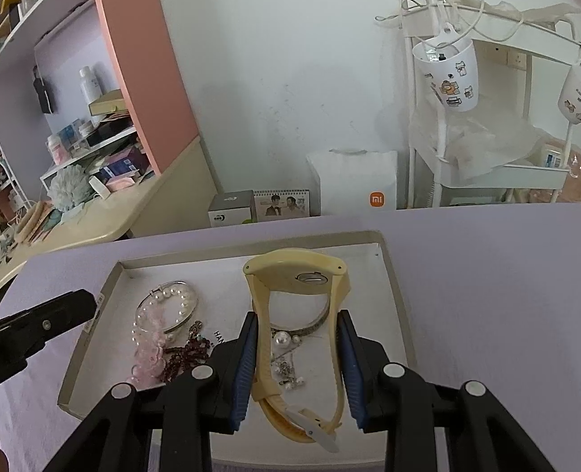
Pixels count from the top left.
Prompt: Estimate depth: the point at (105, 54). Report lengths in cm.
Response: approx. 53.0cm

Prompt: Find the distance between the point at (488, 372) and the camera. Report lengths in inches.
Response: approx. 5.6in

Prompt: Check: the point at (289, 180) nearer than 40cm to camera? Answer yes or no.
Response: no

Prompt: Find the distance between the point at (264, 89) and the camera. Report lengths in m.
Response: approx. 0.646m

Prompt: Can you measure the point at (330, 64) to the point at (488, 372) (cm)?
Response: approx. 68.9cm

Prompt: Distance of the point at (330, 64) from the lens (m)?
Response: approx. 0.587m

